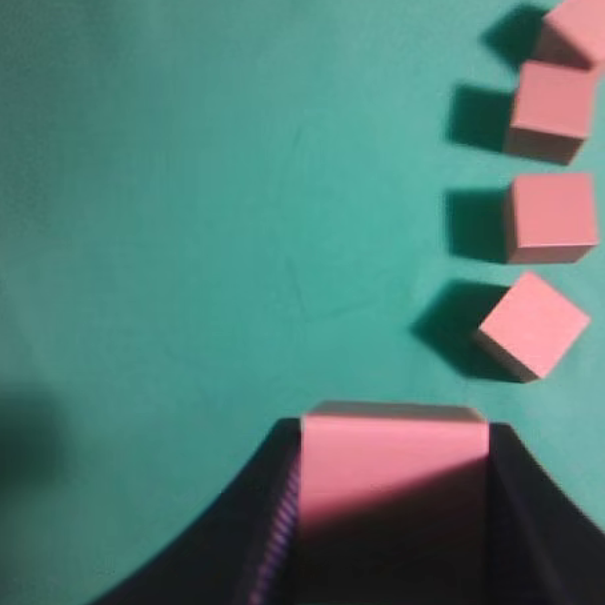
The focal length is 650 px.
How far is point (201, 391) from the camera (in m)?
0.26
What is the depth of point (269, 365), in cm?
26.6
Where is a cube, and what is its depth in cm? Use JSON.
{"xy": [529, 331], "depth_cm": 24.3}
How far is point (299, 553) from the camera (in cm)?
10.5
